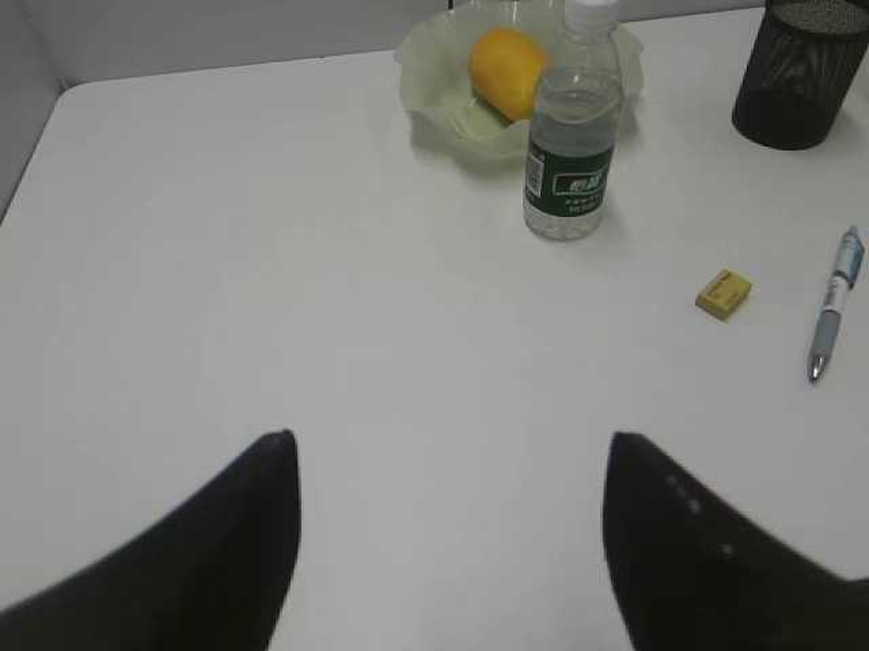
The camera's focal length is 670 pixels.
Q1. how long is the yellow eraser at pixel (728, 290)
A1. About 0.033 m

